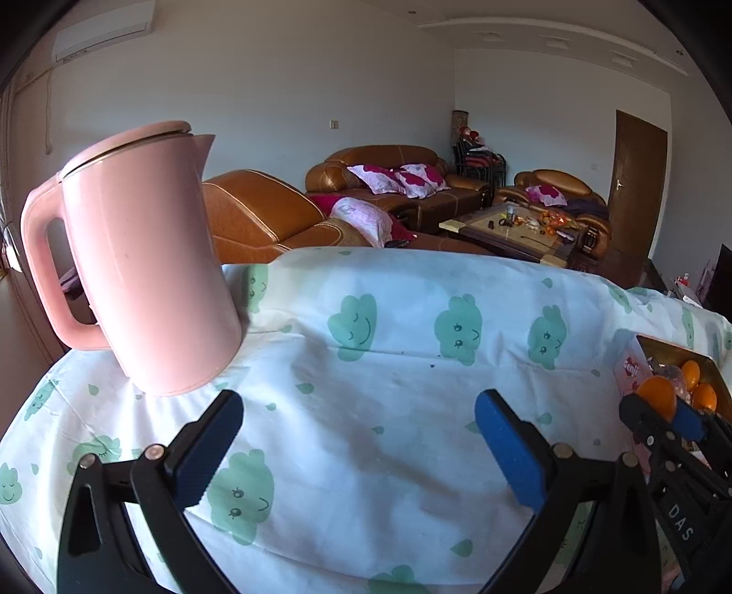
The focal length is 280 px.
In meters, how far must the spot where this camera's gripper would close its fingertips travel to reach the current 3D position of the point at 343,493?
0.074

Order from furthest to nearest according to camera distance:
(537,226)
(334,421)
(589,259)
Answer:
(589,259)
(537,226)
(334,421)

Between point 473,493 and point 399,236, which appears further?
point 399,236

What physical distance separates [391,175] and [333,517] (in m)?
2.524

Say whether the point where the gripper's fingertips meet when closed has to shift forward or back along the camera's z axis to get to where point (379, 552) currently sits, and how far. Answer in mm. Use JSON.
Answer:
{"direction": "back", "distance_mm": 20}

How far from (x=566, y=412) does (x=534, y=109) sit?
454.4 centimetres

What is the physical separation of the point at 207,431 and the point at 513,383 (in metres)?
0.224

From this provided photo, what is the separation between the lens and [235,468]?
151 millimetres

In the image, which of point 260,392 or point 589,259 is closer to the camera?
point 260,392

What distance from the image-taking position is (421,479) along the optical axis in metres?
0.149

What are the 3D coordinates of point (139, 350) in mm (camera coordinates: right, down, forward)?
(-179, 32, 177)

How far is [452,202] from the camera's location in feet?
7.944

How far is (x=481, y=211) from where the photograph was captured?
183.0cm

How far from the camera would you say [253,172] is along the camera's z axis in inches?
42.91

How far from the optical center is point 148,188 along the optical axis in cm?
13.4

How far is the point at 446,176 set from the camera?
316.2 centimetres

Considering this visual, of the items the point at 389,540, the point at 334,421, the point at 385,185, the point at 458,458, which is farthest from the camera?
the point at 385,185

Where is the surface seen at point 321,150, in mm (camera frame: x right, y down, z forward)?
(-343, -1545, 2338)

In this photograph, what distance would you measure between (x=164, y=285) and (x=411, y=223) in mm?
2141

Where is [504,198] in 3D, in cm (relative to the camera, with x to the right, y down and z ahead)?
(180.1, -139.1, 288.7)

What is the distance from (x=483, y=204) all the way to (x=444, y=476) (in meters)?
3.550

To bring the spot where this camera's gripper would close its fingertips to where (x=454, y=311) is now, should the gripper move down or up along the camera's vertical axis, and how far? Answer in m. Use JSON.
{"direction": "up", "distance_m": 0.036}

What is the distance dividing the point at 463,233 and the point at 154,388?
1.596m

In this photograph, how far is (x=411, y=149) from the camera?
285.9 cm

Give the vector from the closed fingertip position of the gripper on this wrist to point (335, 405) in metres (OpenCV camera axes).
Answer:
(-0.016, 0.033, 0.066)

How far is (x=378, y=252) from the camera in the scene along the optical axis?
0.283m

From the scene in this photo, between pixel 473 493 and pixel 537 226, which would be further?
pixel 537 226
